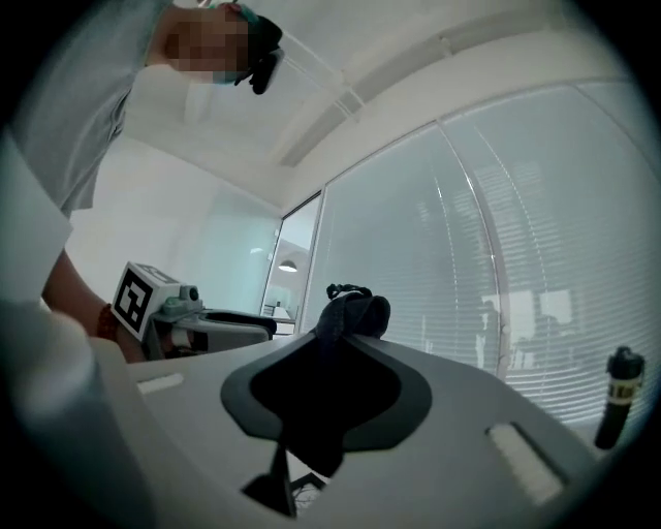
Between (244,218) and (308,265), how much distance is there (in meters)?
1.218

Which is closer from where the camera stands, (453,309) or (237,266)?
(453,309)

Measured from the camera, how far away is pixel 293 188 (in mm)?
2141

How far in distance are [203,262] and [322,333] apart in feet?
6.227

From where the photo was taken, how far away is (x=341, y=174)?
4.388 feet

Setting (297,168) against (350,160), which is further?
(297,168)

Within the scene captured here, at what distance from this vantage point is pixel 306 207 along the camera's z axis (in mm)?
1798

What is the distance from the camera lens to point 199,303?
169 millimetres

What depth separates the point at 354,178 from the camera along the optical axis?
1190mm

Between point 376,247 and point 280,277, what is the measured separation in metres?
1.965

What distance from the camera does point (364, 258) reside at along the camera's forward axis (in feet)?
2.827

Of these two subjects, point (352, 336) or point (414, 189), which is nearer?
point (352, 336)

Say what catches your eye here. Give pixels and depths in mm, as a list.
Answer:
- cloth (346, 316): 111 mm

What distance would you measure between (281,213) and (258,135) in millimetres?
1335

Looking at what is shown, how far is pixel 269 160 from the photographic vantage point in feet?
7.244

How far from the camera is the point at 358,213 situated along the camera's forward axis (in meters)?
1.018

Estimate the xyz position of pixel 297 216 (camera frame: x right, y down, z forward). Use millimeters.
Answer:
(-434, -558, 1970)

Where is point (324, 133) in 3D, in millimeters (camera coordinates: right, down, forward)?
(-95, -1847, 1936)
